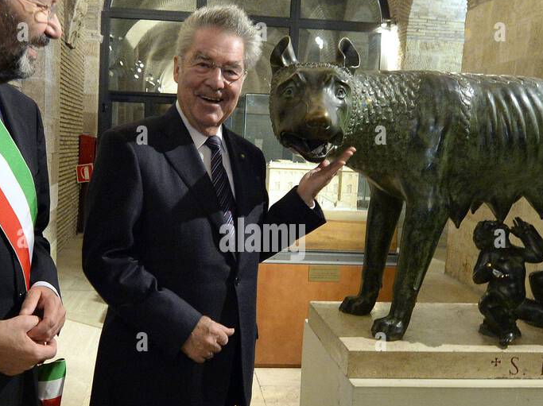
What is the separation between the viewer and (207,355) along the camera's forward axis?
1.98 meters

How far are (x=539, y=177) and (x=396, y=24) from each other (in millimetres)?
10104

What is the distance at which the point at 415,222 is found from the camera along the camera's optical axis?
233 cm

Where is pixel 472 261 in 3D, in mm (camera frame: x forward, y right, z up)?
(8660, 2356, -695)

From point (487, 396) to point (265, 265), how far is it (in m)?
3.60

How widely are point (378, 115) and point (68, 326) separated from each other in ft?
15.0

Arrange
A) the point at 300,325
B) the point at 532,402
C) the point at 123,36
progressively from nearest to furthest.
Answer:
1. the point at 532,402
2. the point at 300,325
3. the point at 123,36

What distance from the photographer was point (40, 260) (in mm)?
1799

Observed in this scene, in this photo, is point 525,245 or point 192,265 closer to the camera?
point 192,265

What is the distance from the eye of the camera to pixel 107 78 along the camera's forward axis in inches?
488

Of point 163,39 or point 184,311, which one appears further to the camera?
point 163,39

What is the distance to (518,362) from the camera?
7.69 feet

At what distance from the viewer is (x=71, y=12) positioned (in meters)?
9.66

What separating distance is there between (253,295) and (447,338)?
2.39 feet

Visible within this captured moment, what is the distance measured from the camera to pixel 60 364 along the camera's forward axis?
187 centimetres

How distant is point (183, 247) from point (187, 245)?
1 cm

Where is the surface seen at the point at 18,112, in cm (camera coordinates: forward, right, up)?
(182, -61, 22)

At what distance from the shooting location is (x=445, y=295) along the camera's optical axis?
8150mm

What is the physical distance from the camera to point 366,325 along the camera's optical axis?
2.55m

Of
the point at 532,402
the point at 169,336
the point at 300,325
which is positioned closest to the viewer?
the point at 169,336

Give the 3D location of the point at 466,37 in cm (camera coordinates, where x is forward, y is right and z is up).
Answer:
(909, 232, 196)

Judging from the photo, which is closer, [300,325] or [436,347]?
[436,347]

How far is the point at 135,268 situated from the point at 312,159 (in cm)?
62
